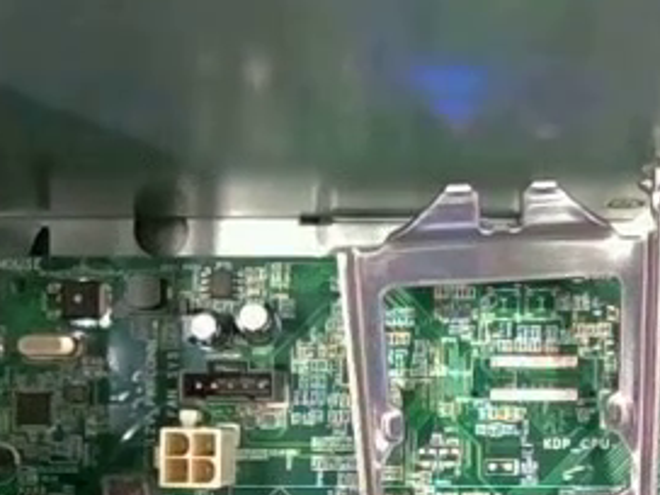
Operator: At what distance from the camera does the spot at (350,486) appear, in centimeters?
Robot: 16.3 cm
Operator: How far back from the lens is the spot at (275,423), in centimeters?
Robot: 16.6 cm
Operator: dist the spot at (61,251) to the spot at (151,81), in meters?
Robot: 0.079 m
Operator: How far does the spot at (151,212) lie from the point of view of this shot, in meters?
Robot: 0.178 m
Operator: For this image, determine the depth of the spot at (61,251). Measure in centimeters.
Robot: 18.3 cm
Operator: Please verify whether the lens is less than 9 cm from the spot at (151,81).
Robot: no
